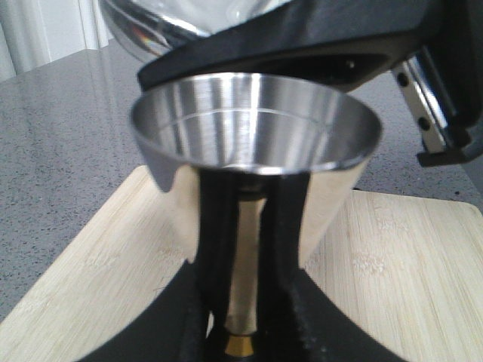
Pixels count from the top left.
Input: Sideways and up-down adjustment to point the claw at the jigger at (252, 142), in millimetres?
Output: Right 3 mm / up 43 mm
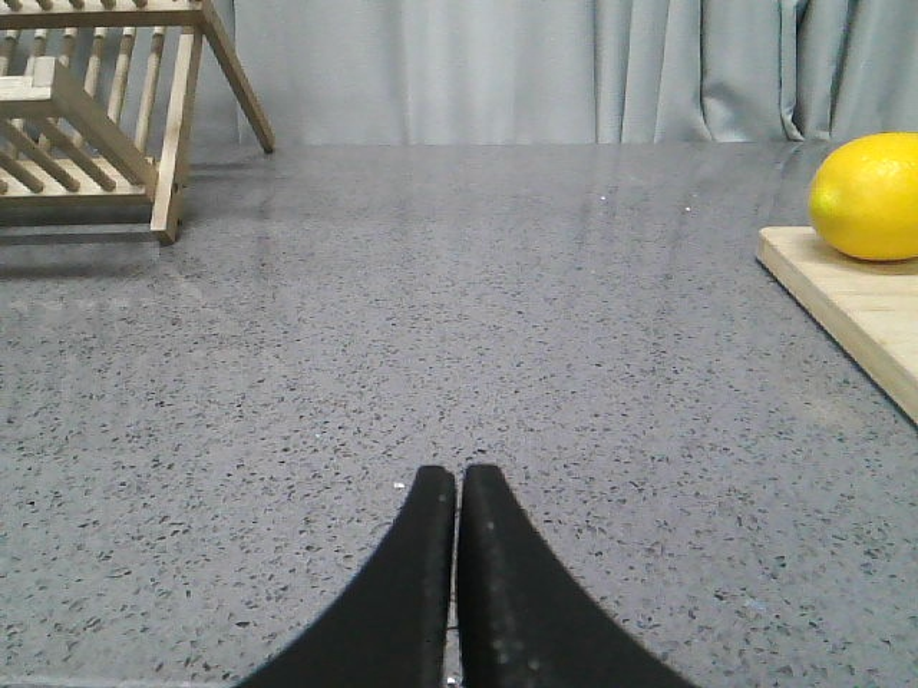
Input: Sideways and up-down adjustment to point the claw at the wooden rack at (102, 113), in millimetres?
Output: Left 195 mm / up 38 mm
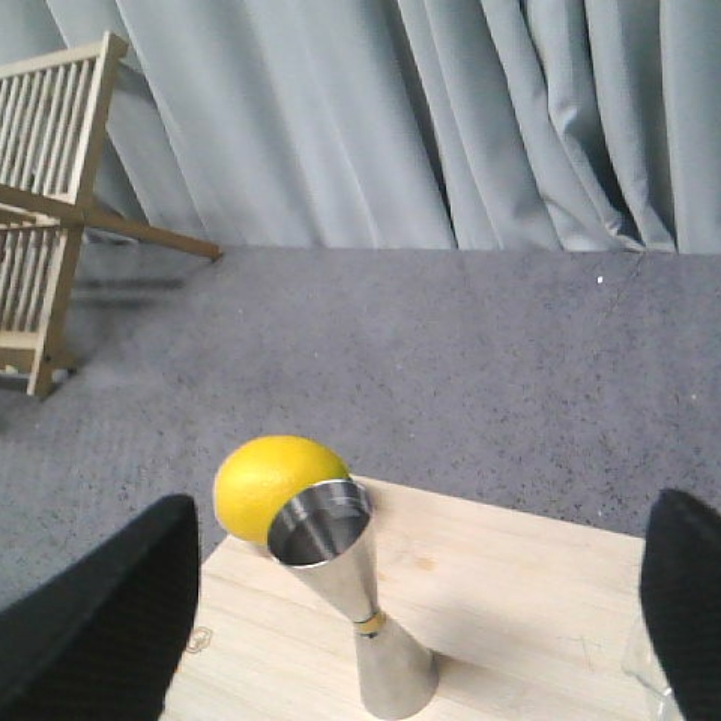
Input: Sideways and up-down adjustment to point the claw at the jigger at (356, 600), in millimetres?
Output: Left 30 mm / down 138 mm
